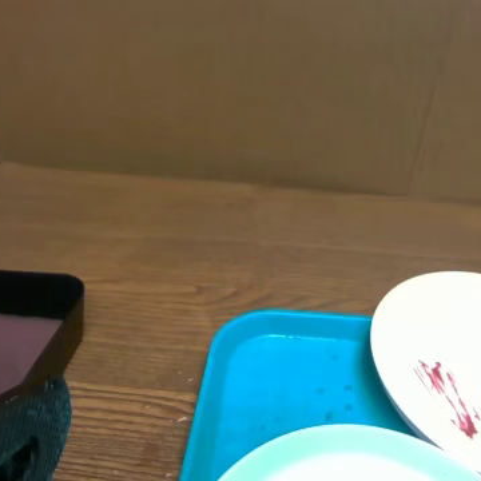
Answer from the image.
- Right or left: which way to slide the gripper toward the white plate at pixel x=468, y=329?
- right
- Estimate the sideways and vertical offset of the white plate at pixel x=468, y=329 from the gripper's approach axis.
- right by 15.3 cm and down by 14.6 cm
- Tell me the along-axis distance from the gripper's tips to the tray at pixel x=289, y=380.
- 16.4 cm
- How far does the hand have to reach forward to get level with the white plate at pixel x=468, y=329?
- 21.3 cm
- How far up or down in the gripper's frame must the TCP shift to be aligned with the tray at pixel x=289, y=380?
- down by 15.2 cm
